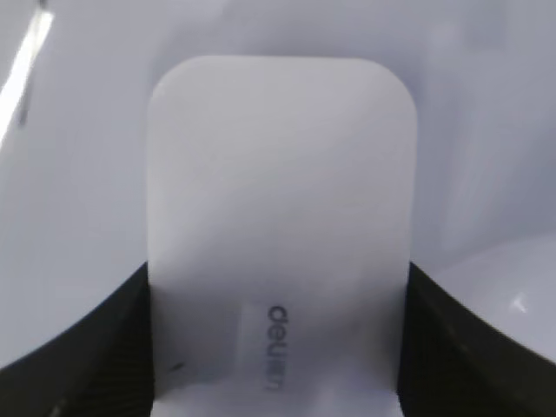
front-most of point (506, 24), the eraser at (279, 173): eraser at (279, 173)
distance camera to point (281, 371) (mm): 110
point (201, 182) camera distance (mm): 102
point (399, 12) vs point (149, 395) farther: point (399, 12)
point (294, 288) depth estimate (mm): 106
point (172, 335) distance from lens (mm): 105
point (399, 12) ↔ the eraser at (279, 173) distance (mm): 64
